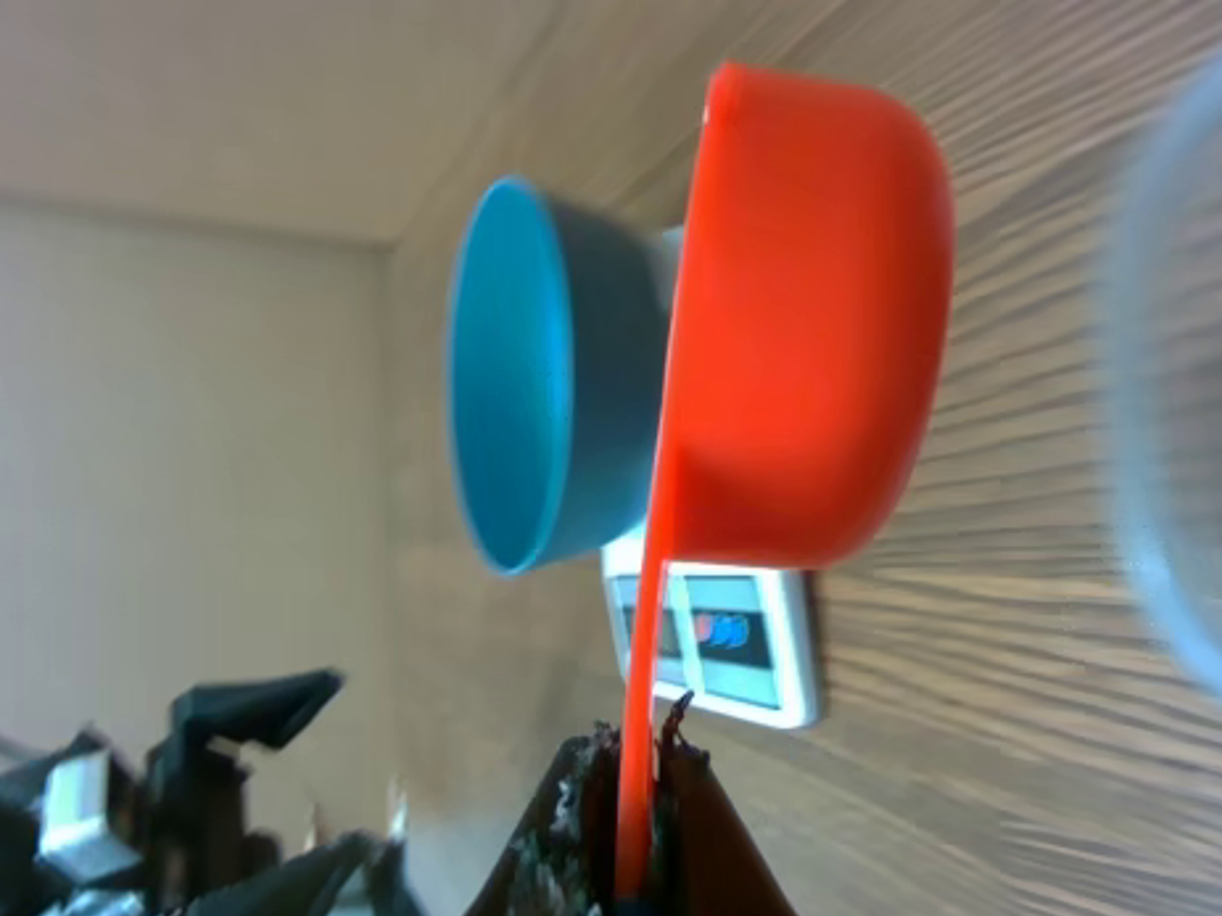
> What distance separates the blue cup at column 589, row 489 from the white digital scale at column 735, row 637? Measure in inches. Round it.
4 in.
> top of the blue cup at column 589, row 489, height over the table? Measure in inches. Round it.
4 in.
